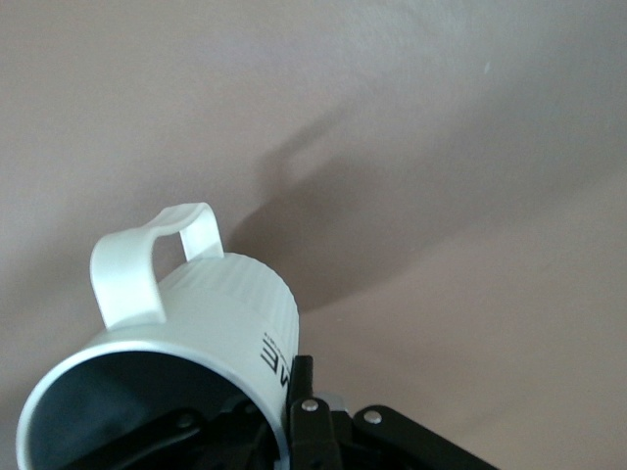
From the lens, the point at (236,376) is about 11.0 cm away.
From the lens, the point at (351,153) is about 22.0 cm away.
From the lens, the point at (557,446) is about 28.0 cm away.
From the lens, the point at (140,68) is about 20.9 cm away.
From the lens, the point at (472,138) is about 21.6 cm away.
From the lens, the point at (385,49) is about 20.3 cm away.
